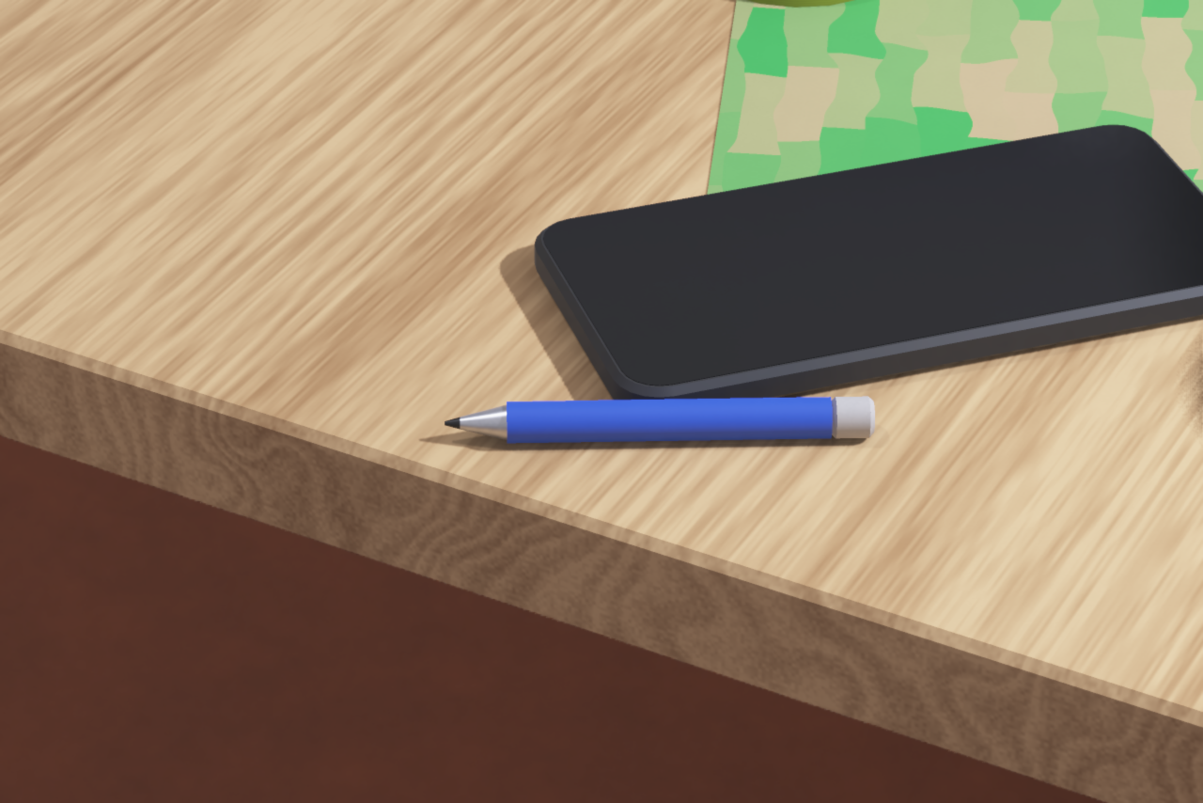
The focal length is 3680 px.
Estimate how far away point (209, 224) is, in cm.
84.1
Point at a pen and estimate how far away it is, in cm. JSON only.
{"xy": [674, 419], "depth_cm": 76.5}
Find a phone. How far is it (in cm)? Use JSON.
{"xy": [881, 267], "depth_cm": 81.0}
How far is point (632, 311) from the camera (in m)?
0.795
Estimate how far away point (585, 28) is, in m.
0.917
